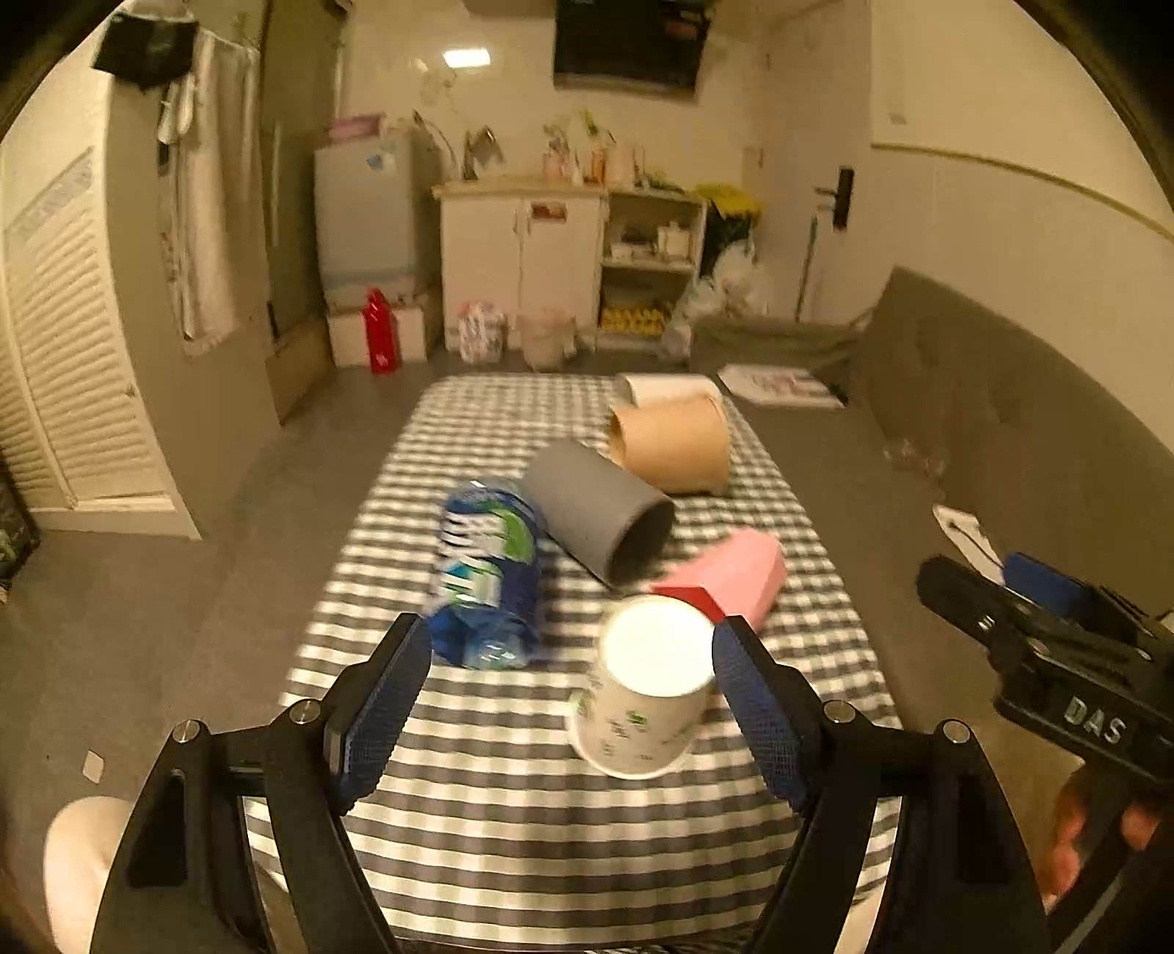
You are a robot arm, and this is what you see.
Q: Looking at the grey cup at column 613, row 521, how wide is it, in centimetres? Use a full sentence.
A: In reality, the grey cup at column 613, row 521 is 6.6 centimetres wide.
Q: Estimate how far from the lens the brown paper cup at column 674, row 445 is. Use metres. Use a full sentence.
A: The depth of the brown paper cup at column 674, row 445 is 0.350 metres.
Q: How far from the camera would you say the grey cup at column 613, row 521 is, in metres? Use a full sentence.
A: The camera sees the grey cup at column 613, row 521 at a depth of 0.274 metres.
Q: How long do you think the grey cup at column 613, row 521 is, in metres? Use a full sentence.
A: Lengthwise, the grey cup at column 613, row 521 comes in at around 0.111 metres.
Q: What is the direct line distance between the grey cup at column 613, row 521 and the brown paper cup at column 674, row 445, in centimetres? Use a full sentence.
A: The distance of the grey cup at column 613, row 521 from the brown paper cup at column 674, row 445 is about 11.1 centimetres.
